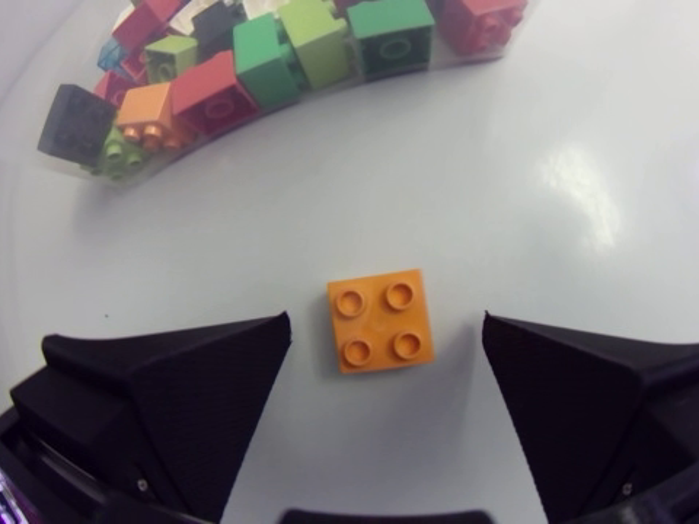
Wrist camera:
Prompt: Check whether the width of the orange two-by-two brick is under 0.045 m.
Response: Yep.

